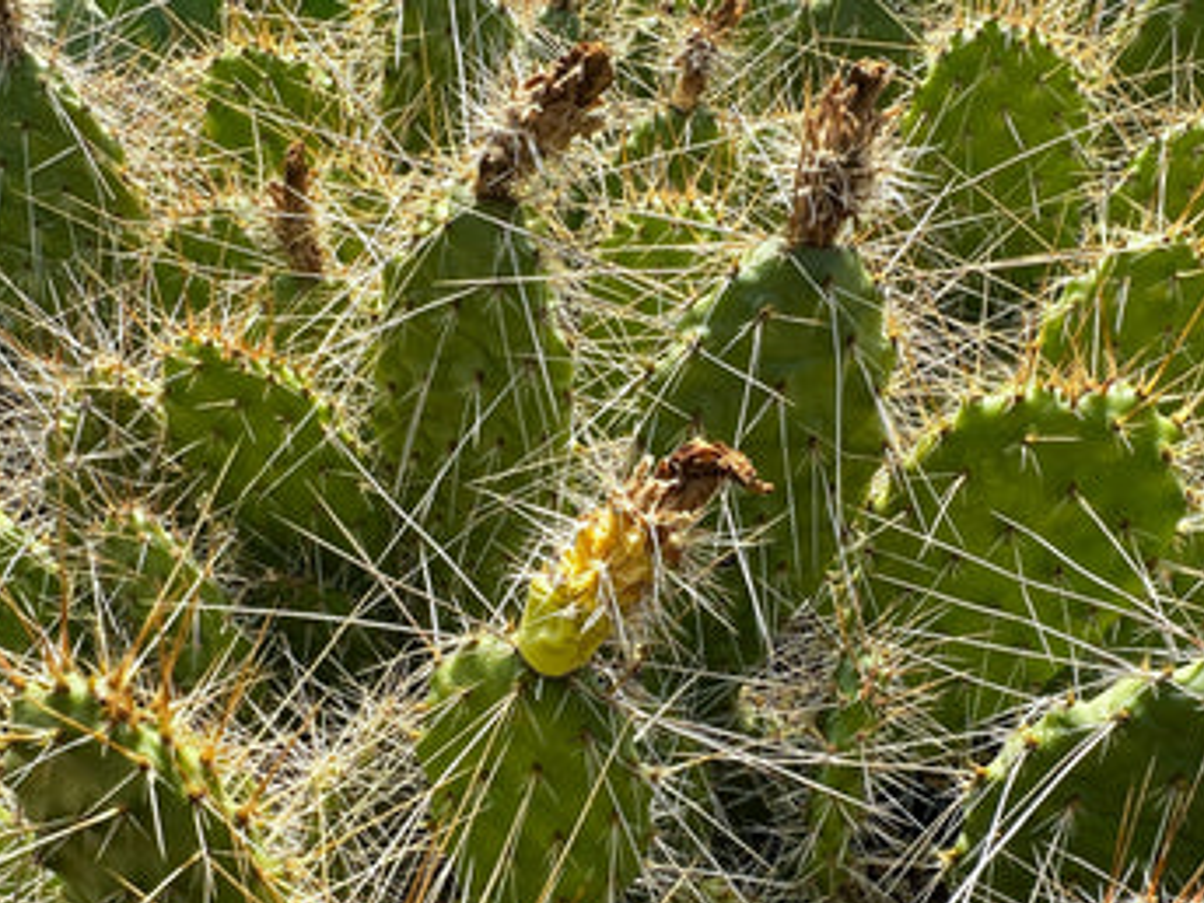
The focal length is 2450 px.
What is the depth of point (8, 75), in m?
0.660
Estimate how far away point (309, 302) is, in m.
0.645
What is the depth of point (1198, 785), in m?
0.473
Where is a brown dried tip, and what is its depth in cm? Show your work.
Position in the image: (838, 155)
Endpoints: (810, 243), (866, 61)
Apparent size = √((866 - 810)² + (243 - 61)²) = 190 px
True size ≈ 3.8 cm
Depth = focal length × true size / apparent size = 2450 × 3.8 / 190 = 49.0 cm
